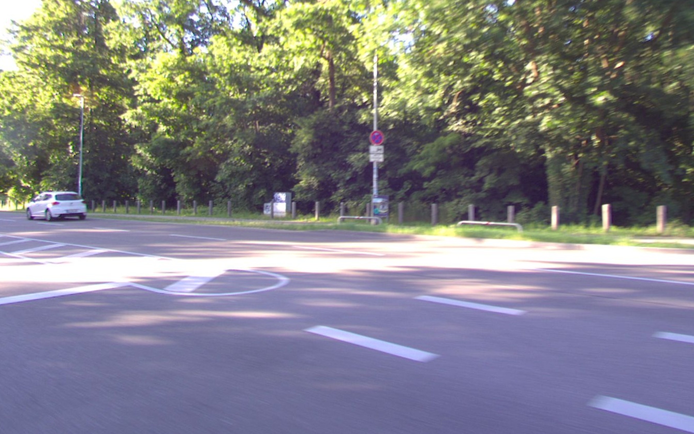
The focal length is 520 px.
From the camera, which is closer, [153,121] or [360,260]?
[360,260]

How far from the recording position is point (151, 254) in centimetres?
1250

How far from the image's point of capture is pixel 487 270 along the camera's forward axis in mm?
9234

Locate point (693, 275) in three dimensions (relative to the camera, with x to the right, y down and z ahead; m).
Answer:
(5.62, 0.93, 8.21)

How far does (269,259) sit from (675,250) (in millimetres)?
8739

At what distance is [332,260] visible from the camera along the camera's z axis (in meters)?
10.9

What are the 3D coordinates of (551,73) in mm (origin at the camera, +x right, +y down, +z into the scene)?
(6897, -4705, 16899)

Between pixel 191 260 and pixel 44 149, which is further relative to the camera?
pixel 44 149

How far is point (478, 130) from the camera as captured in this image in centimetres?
2067

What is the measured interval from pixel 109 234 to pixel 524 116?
15.8 meters

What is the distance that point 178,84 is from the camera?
1337 inches

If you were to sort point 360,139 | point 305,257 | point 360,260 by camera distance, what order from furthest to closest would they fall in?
point 360,139, point 305,257, point 360,260

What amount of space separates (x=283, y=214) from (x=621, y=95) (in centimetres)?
1856

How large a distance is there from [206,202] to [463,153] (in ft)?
67.2

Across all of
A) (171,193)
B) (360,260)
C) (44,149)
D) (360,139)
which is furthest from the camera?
(44,149)

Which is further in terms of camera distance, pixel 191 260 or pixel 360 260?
pixel 191 260

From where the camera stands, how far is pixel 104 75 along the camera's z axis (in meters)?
48.7

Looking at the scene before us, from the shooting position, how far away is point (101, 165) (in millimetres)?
43268

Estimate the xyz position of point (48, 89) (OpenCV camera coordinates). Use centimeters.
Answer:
(-2524, -1056, 4433)

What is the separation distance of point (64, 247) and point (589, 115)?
15924 millimetres

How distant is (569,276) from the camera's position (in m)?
8.37

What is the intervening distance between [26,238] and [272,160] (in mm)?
14894

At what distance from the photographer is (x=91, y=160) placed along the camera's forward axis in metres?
41.5
